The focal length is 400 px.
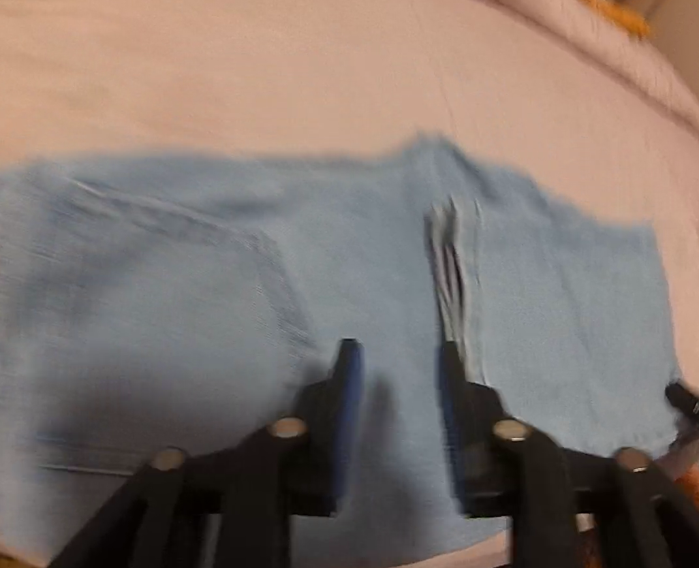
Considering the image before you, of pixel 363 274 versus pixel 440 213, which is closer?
pixel 363 274

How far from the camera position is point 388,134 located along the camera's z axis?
10.00 inches

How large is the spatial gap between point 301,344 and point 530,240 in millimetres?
164

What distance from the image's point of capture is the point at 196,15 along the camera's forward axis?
0.260 metres

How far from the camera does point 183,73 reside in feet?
0.736

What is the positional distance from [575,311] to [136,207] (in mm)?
249

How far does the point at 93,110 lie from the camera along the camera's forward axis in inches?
7.43

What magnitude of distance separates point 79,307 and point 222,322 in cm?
6.1

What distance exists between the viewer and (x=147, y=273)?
0.501ft

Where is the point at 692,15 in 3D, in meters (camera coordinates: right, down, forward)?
(1.306, -1.042, 0.853)

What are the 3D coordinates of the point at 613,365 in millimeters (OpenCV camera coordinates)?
(167, 56, 214)

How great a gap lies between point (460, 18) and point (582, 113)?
20.5 cm

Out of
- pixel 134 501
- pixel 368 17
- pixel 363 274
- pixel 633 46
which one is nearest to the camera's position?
pixel 134 501

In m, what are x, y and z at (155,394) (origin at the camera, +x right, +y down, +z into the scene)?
(-0.074, 0.042, 0.135)

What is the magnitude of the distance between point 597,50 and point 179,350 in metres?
0.807

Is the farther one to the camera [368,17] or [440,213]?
[368,17]

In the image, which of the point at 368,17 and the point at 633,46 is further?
the point at 633,46

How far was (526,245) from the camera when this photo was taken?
23.5cm

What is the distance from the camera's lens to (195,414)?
5.40 inches

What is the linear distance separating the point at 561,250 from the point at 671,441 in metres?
0.166

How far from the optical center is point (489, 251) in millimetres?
222

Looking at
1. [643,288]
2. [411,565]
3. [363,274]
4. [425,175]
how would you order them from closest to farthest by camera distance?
[411,565] → [363,274] → [425,175] → [643,288]

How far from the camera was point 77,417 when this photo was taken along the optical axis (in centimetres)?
11.9
